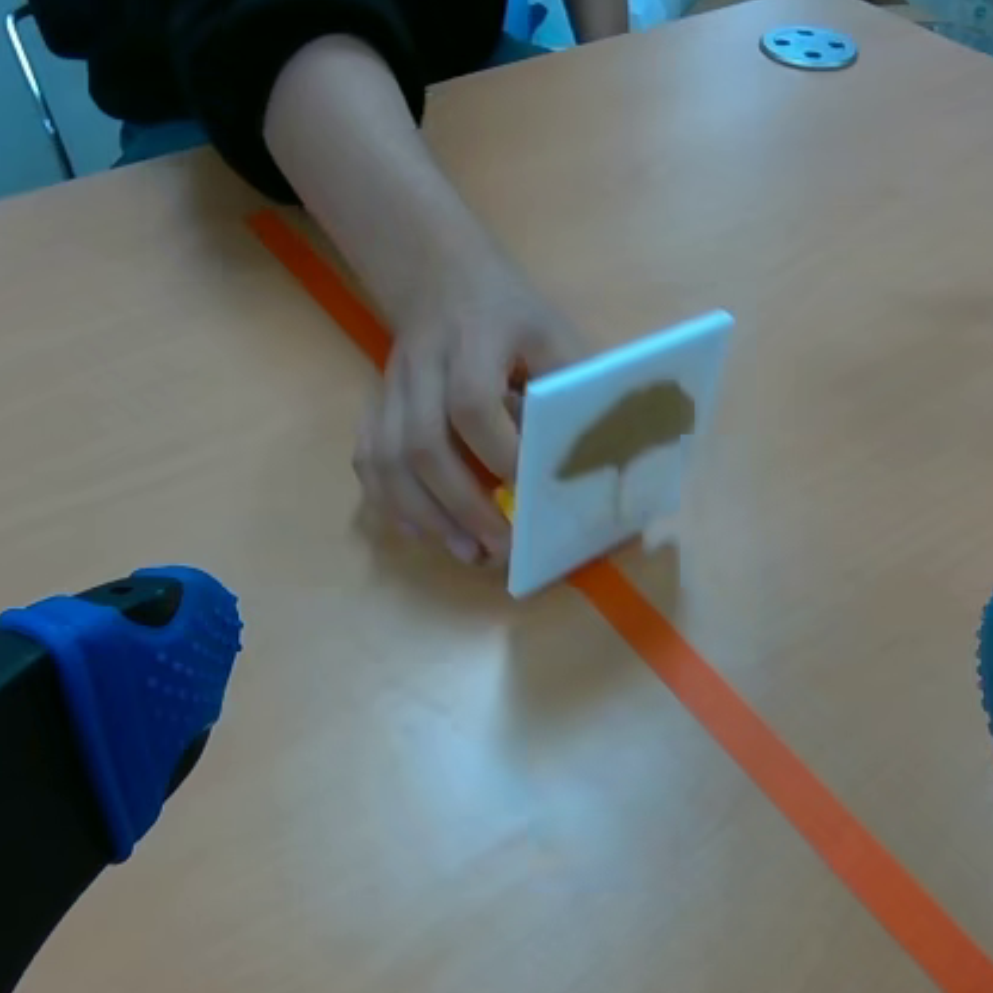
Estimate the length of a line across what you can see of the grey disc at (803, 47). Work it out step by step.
Physical size ~ 7.6 cm
Endpoints: (762, 47), (855, 47)
Size in the image = 855 - 762 = 93 px
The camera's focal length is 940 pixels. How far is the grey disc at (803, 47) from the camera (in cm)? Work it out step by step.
Depth = focal length * physical size / size in the image = 940 * 7.6 / 93 = 76.8 cm
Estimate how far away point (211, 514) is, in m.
0.408
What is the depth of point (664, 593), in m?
0.389
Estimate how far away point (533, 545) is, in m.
0.348
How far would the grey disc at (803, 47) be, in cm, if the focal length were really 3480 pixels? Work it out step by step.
Depth = focal length * physical size / size in the image = 3480 * 7.6 / 93 = 284.4 cm
